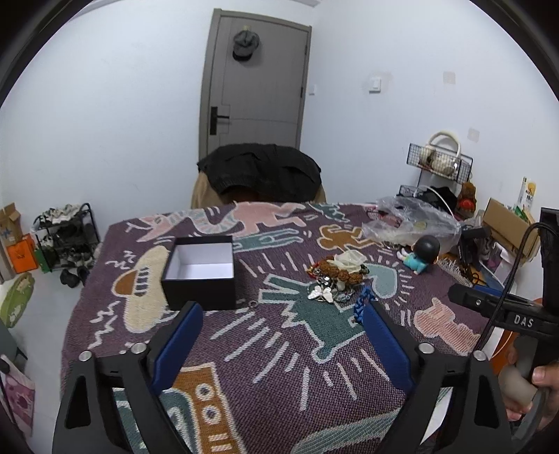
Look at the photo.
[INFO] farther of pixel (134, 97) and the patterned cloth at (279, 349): Pixel (134, 97).
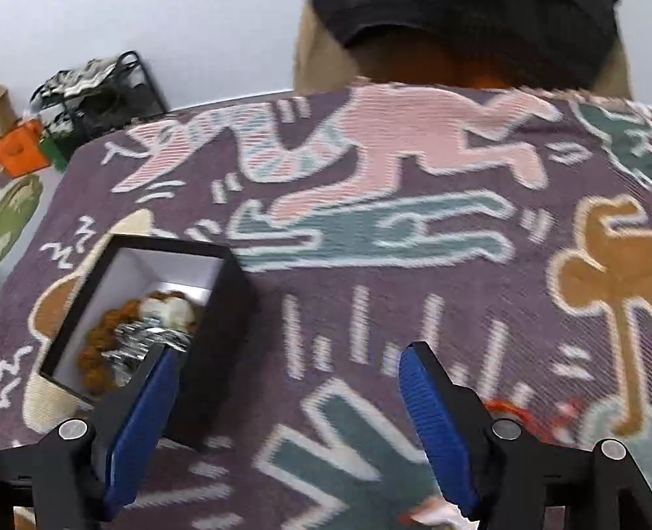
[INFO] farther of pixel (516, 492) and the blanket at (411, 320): The blanket at (411, 320).
